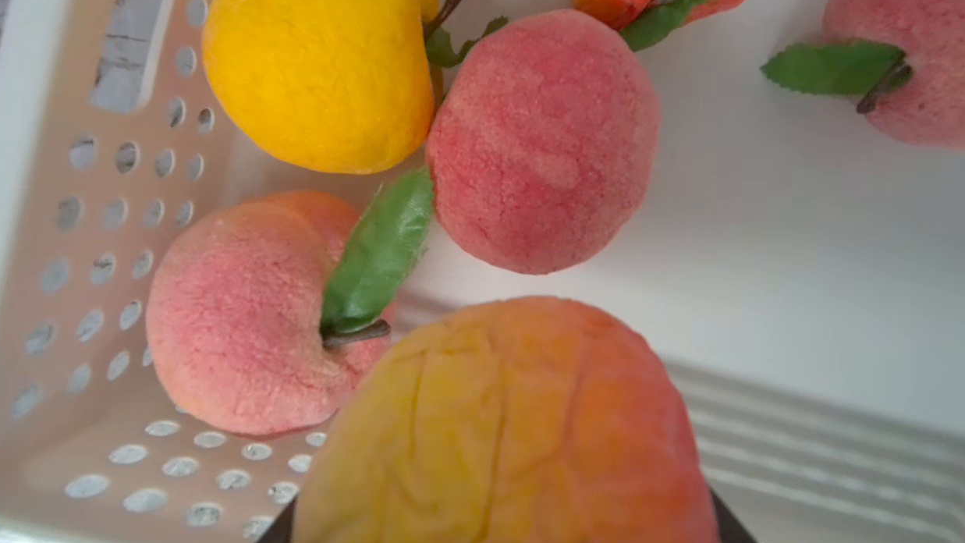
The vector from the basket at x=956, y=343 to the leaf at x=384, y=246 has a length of 0.228 metres.
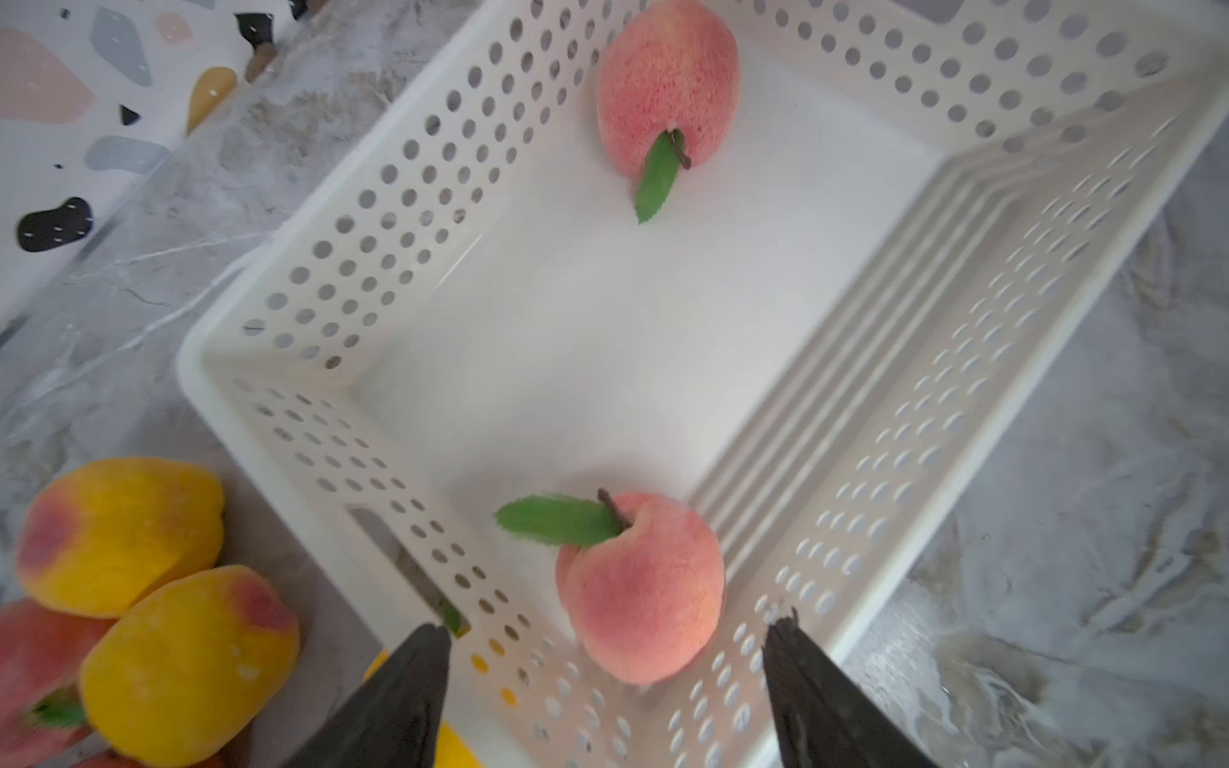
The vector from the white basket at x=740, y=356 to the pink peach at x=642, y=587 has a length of 0.124 metres.
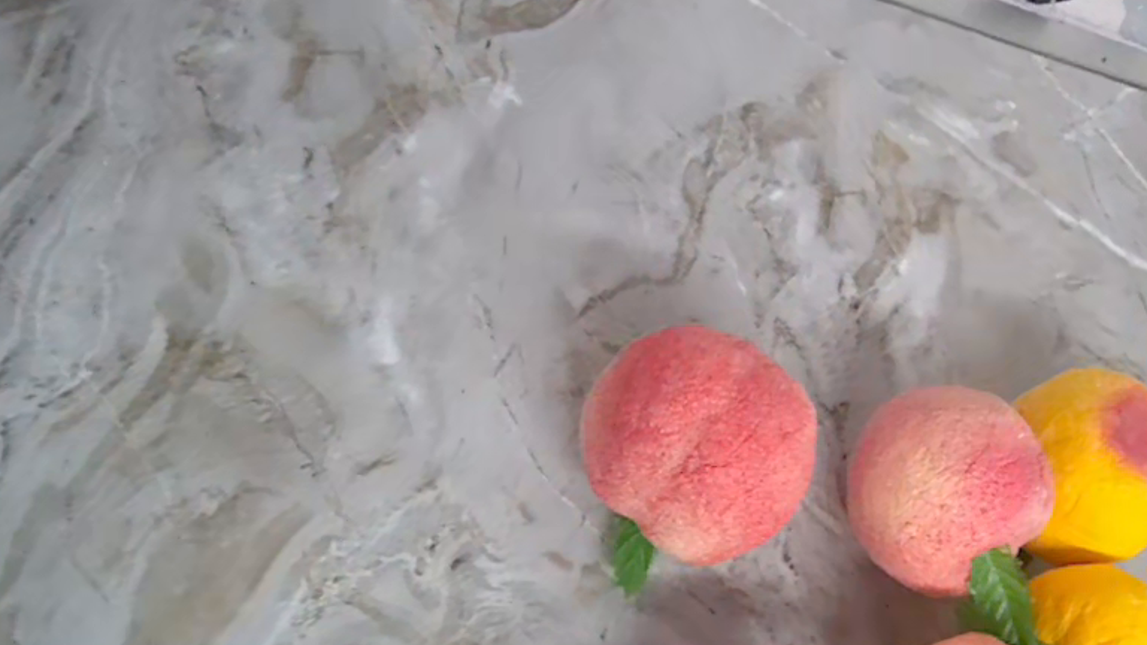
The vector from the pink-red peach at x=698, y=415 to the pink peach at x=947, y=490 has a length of 0.091 metres.
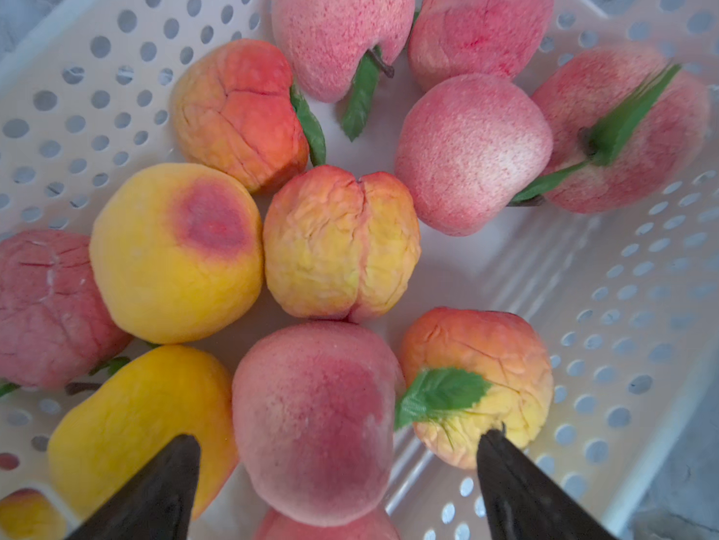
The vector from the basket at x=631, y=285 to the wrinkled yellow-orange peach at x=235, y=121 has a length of 0.195 metres.
